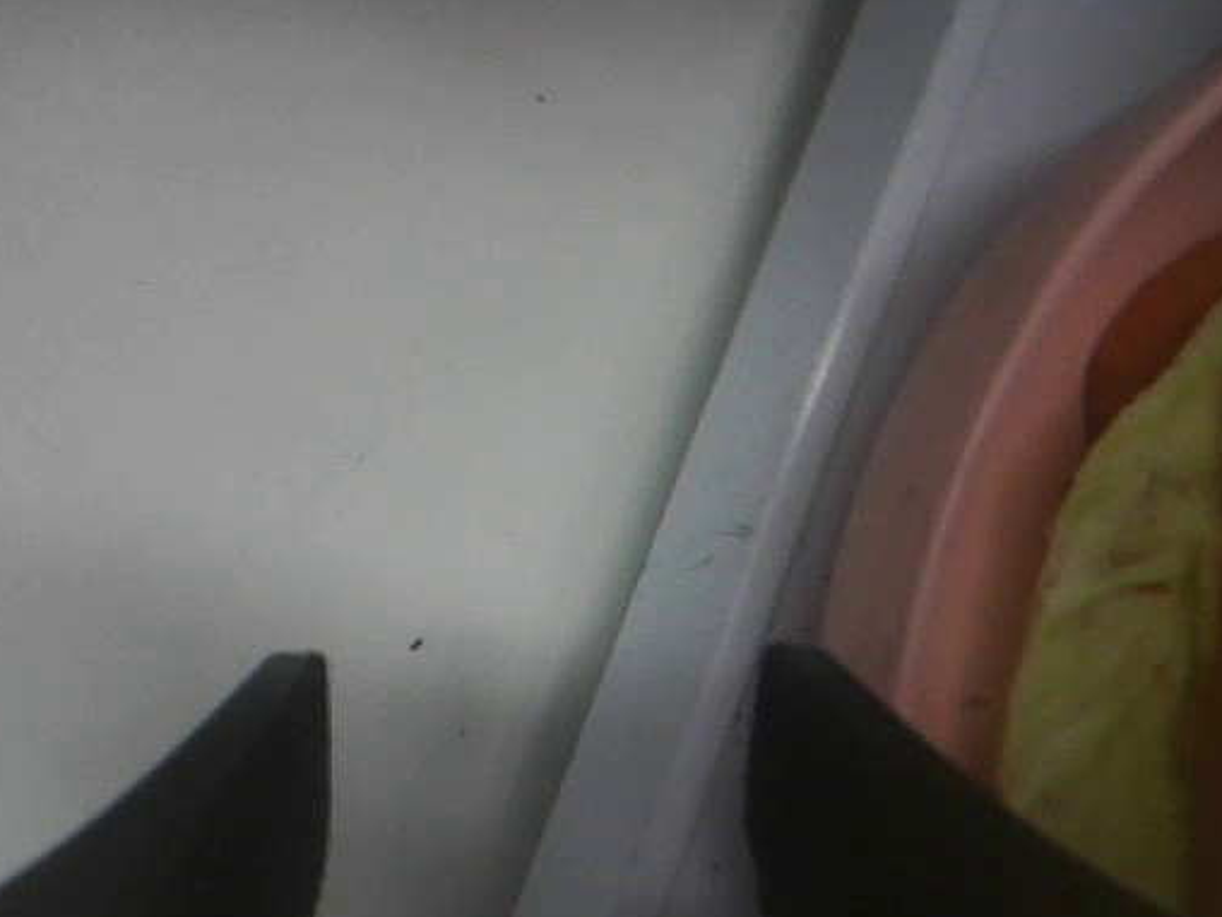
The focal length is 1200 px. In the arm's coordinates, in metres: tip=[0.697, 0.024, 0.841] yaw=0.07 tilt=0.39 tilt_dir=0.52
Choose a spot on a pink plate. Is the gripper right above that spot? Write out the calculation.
Pink plate: pixel (982, 446)
Where the gripper would land: (333, 500)
Error right in the image ~ 0.068 m
Error up in the image ~ 0.022 m
Image right, in the arm's axes = (cos(yaw), sin(yaw)) = (cos(0.07), sin(0.07)) = (0.998, 0.070)
Image up, in the arm's axes = (-sin(yaw), cos(yaw)) = (-0.070, 0.998)
Move = error right * image right + error up * image up = 0.068 * (0.998, 0.070) + 0.022 * (-0.070, 0.998) = (0.066, 0.027) m
New position = tip + move = (0.697, 0.024) + (0.066, 0.027) = (0.763, 0.051) m
Distance to move = sqrt(0.066**2 + 0.027**2) = 0.071 m
Lined up (within 0.02 m)? 0.071 >= 0.02, so no
